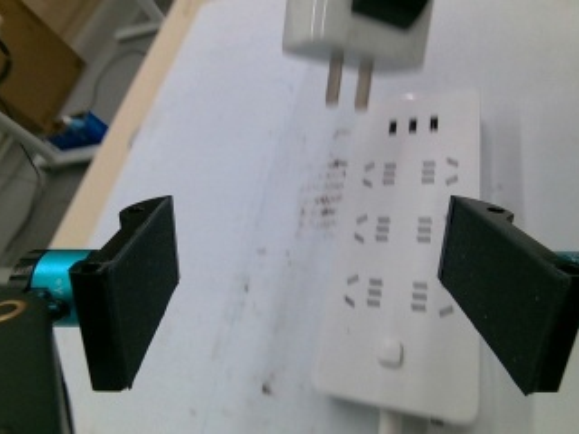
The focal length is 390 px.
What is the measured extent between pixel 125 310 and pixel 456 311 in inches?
7.25

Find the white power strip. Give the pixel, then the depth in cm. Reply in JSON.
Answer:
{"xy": [402, 272], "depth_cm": 23.3}

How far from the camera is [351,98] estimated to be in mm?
356

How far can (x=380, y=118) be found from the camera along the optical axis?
0.29m

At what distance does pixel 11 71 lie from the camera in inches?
72.08

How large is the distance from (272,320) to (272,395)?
0.161 feet

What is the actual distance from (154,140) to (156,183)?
6.8 centimetres

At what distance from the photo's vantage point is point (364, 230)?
0.26 m

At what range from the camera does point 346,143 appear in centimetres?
33.4

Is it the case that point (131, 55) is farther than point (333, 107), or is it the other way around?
point (131, 55)

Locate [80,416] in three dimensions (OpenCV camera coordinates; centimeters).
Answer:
(-16.6, 15.9, 30.4)

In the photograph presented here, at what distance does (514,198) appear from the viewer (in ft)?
0.85

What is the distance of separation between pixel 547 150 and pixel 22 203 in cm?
206.9

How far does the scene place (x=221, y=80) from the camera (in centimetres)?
45.1

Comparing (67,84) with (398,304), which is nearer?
(398,304)

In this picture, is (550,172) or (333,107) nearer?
(550,172)

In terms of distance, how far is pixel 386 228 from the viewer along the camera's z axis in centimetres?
25.1

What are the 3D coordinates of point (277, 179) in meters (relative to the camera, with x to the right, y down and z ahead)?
(-0.011, -0.033, 0.345)
